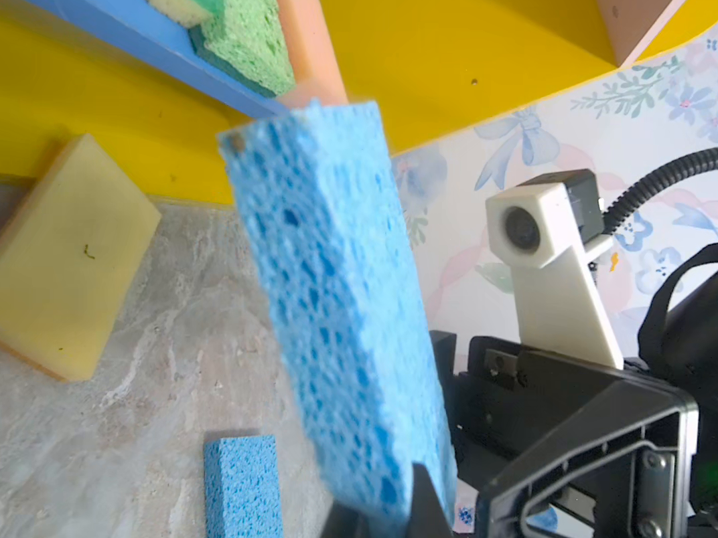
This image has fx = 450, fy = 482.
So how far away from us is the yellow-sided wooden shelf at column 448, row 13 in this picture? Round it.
approx. 42 cm
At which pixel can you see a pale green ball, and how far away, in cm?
can't see any pale green ball
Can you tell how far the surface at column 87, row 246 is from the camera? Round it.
approx. 27 cm
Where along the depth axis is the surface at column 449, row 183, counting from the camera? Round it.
approx. 78 cm
